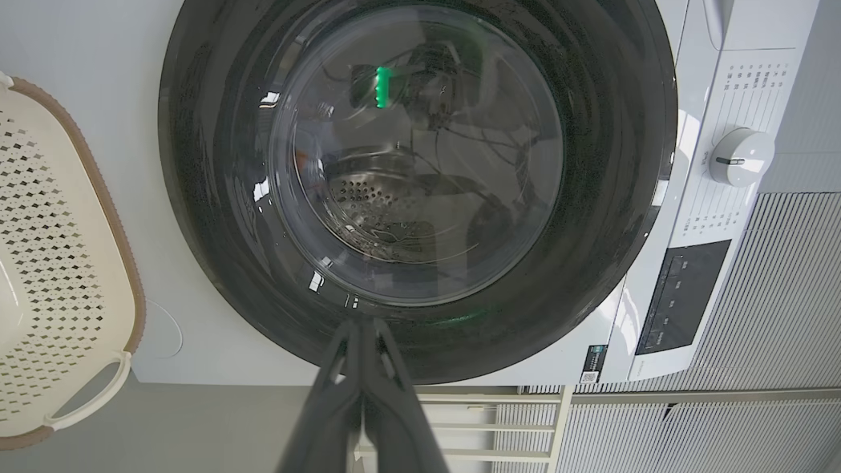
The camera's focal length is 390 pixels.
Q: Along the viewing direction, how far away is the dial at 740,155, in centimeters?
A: 33.1 cm
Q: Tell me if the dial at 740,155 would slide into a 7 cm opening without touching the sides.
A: yes
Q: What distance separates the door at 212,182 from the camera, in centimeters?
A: 36.9 cm
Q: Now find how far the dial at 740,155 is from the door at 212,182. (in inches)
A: 18.9 in
